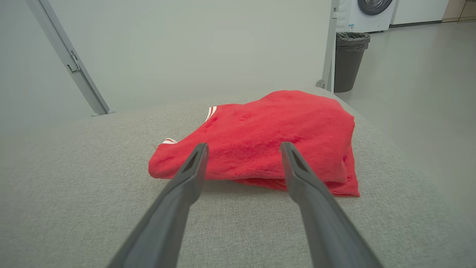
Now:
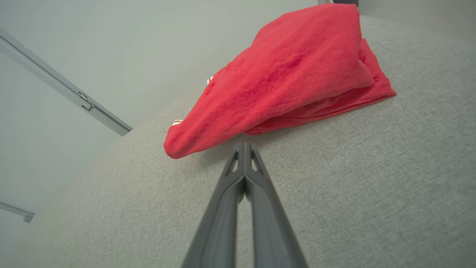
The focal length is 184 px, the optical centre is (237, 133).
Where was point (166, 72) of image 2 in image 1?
[168, 72]
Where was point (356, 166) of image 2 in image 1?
[311, 248]
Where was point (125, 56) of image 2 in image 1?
[135, 40]
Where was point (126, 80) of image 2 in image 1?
[125, 61]
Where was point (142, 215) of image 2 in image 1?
[92, 217]
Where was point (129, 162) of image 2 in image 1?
[97, 152]
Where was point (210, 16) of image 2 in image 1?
[230, 44]
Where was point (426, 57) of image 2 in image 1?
[390, 174]
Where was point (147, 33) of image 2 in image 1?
[166, 31]
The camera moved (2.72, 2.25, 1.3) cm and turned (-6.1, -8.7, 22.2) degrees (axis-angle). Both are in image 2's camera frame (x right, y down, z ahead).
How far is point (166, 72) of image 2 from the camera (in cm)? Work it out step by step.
Same point in image 1: (168, 72)
Lens distortion: small
Corrected for the turn = (168, 72) rotated by (6.1, 8.7, -22.2) degrees = (175, 79)
Shift in x = 175 - 166 = 9 px, too small to triangulate
Depth by eye ≈ 69.7 cm
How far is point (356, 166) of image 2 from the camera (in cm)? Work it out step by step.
Same point in image 1: (311, 248)
Lens distortion: small
Corrected for the turn = (311, 248) rotated by (6.1, 8.7, -22.2) degrees = (377, 189)
Shift in y = 189 - 166 = 23 px
Pixels from centre = 189 - 133 = 56 px
Depth = (focal length * move down - pixels from centre * move ahead) / shift = (184 * 2.25 - 56 * 1.3) / 23 = (414 - 72.8) / 23 = 341.2 / 23 = 14.8 cm
